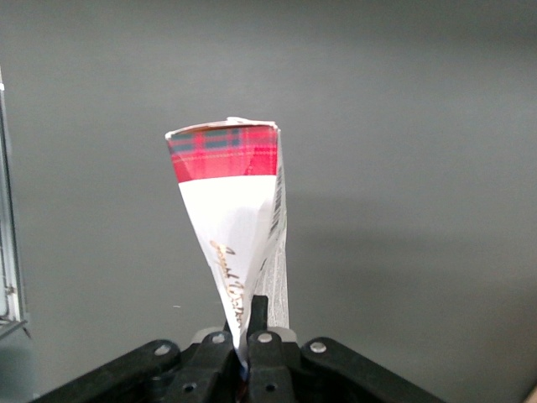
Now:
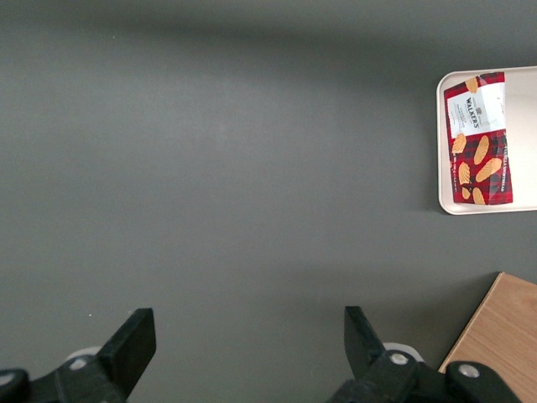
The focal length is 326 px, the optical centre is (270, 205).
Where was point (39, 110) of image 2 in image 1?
[112, 87]
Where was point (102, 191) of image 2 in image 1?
hidden
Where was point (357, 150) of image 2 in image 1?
[474, 117]
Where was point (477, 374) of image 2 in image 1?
on the gripper
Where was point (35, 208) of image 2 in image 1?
[114, 195]
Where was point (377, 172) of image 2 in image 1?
[497, 141]
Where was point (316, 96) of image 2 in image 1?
[428, 54]
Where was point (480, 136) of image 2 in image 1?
out of view
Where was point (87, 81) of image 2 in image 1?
[164, 50]
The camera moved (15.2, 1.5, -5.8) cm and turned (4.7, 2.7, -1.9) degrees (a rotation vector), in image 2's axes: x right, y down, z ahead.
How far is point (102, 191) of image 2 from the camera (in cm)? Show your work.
Same point in image 1: hidden, so can't triangulate
Estimated depth ≈ 63.5 cm
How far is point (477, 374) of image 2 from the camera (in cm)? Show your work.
Same point in image 1: it moves with the camera, so can't triangulate
Estimated depth ≈ 9.2 cm
